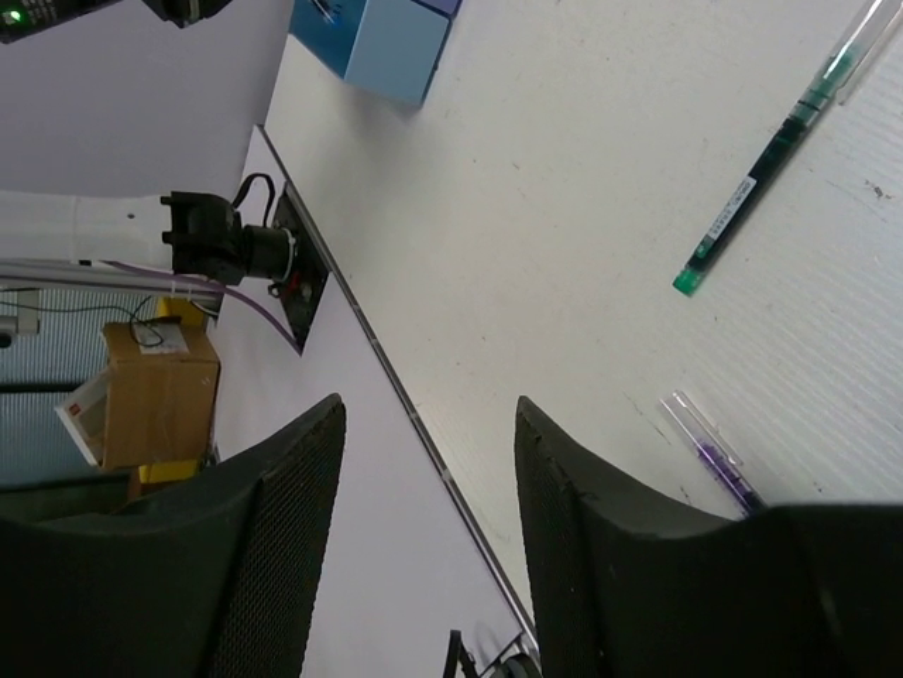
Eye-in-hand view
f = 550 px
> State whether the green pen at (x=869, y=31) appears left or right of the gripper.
right
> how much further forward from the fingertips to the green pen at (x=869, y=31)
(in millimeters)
152
